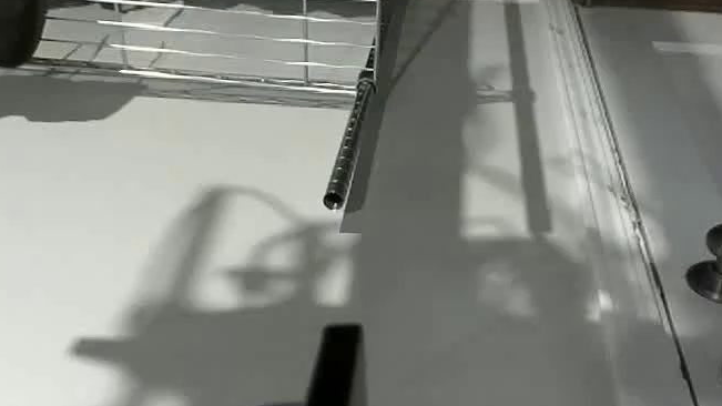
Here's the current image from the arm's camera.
Farther one, point <358, 249> or point <484, 20>?
A. point <358, 249>
B. point <484, 20>
=> B
Please tell me the depth of point <433, 256> as seen from the camera.
A. 75.0 cm
B. 42.9 cm
=> A
Find the depth of point <689, 359>.
A. 64.1 cm
B. 101.3 cm
=> A
What's the camera's distance to point <61, 288>?
A. 26.7 cm
B. 43.2 cm
C. 70.0 cm
=> C
Tell me the distance from the viewpoint to point <71, 286>.
A. 70.3 cm
B. 255.2 cm
C. 36.9 cm
D. 133.9 cm
=> A
How far is point <61, 288> from point <484, 20>?
A. 76.4 cm
B. 174.6 cm
C. 115.5 cm
D. 50.6 cm
=> A
Quick one: depth of point <62, 209>?
A. 36.0 cm
B. 79.1 cm
=> B
Estimate the distance that separates point <689, 359> and point <358, 249>.
A. 21.1 cm
B. 44.6 cm
C. 30.7 cm
=> C
